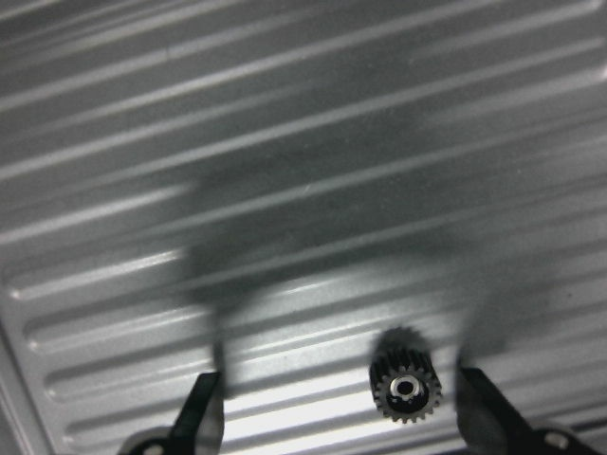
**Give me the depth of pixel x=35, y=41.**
0.134 m.

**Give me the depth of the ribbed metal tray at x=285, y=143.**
0.137 m.

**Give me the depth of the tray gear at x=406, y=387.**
0.141 m.

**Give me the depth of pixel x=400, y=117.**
0.134 m.

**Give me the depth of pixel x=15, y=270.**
0.147 m.

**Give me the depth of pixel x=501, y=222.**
0.138 m.

